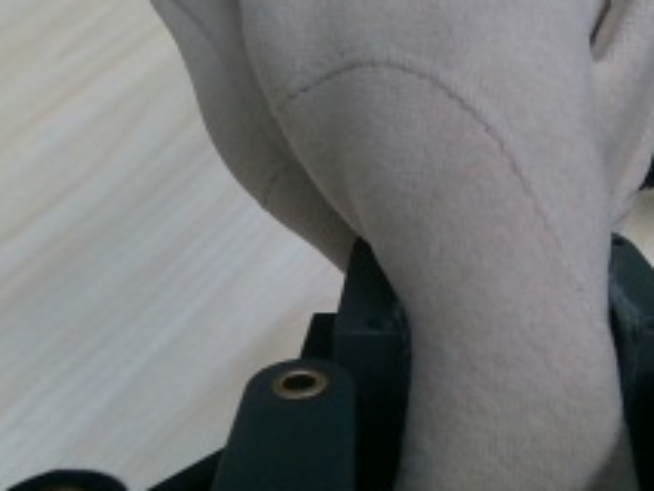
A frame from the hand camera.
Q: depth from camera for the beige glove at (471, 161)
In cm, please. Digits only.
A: 8.2
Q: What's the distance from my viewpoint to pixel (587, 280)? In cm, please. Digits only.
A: 7.9
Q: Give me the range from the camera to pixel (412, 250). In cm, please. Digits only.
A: 8.3
